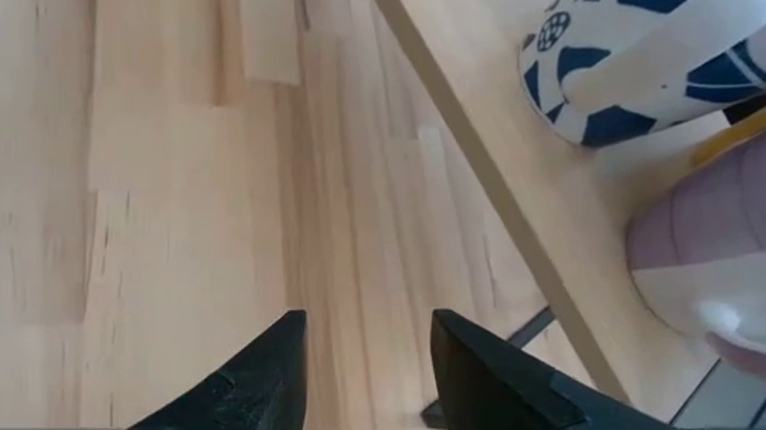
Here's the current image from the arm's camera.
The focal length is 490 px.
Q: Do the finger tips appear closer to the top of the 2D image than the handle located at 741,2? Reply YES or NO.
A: NO.
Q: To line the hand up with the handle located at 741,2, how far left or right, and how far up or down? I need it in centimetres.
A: Right: 9.7 centimetres and up: 7.1 centimetres.
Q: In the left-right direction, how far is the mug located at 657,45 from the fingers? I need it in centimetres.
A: Right: 9.6 centimetres.
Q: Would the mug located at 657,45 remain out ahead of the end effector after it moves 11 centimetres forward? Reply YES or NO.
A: NO.
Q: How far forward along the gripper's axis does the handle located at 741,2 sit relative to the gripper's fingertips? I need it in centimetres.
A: 4.5 centimetres.
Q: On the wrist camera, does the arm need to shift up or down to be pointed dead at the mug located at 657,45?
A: Up.
